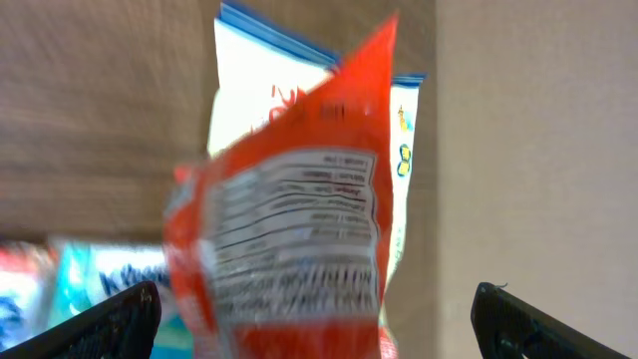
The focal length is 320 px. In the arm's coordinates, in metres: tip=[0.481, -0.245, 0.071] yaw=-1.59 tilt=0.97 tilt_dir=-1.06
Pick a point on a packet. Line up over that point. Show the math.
Packet: pixel (103, 268)
Going straight down, the gripper lands at: (181, 258)
Gap right in the image ≈ -0.032 m
Gap up in the image ≈ 0.002 m
Image right, in the arm's axes = (cos(yaw), sin(yaw)) = (cos(-1.59), sin(-1.59)) = (-0.019, -1.000)
Image up, in the arm's axes = (-sin(yaw), cos(yaw)) = (1.000, -0.019)
Move = gap right * image right + gap up * image up = -0.032 * (-0.019, -1.000) + 0.002 * (1.000, -0.019) = (0.003, 0.032) m
Target = tip + move = (0.481, -0.245) + (0.003, 0.032) = (0.484, -0.213) m
Distance to move = sqrt(0.003^2 + 0.032^2) = 0.032 m
Lined up already (within 0.02 m)? 0.032 >= 0.02, so no
